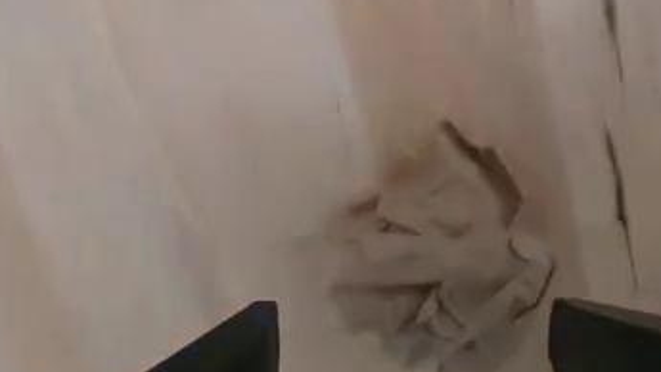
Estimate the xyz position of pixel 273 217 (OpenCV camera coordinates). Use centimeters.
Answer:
(-1.4, 0.8, 15.3)

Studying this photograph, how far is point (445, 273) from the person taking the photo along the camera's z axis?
0.499 ft

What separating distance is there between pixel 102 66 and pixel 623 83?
0.390 feet

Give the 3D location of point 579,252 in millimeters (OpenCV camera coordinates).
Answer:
(61, 16, 149)

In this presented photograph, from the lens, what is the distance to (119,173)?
0.15m

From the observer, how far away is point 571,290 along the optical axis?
15.0 cm

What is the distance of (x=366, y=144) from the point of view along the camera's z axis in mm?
146

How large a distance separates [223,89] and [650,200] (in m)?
0.10

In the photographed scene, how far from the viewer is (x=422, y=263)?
0.499 ft

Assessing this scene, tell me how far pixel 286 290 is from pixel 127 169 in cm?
4.9

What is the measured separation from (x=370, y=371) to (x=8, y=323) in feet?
0.31

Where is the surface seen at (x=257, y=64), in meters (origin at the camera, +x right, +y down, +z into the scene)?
(-0.016, -0.028, 0.144)

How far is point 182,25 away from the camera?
0.469ft

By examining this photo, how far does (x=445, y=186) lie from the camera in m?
0.15

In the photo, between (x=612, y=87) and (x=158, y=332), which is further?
(x=158, y=332)

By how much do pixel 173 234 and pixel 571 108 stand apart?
0.10 meters

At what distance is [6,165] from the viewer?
0.500 ft

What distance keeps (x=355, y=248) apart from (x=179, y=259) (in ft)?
0.15

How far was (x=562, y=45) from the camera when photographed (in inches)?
5.42
